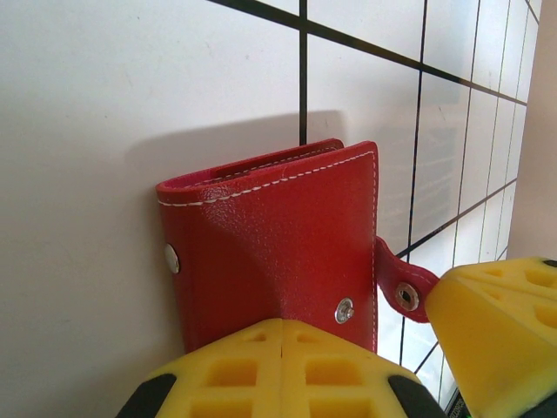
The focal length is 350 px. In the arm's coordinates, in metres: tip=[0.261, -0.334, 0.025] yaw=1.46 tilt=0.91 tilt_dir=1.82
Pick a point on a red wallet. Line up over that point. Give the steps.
Red wallet: at (271, 239)
Going straight down, the gripper lands at: (242, 318)
Offset right in the image ≈ -0.004 m
Offset up in the image ≈ 0.029 m
Image right, in the arm's axes = (cos(yaw), sin(yaw)) = (cos(1.46), sin(1.46)) = (0.111, 0.994)
Image up, in the arm's axes = (-sin(yaw), cos(yaw)) = (-0.994, 0.111)
Move = offset right × image right + offset up × image up = -0.004 × (0.111, 0.994) + 0.029 × (-0.994, 0.111) = (-0.029, -0.001) m
Goal = tip + move = (0.261, -0.334) + (-0.029, -0.001) = (0.232, -0.335) m
Length of the move = √((-0.029)² + (-0.001)²) = 0.029 m
Already lined up (within 0.02 m)? 0.029 ≥ 0.02, so no
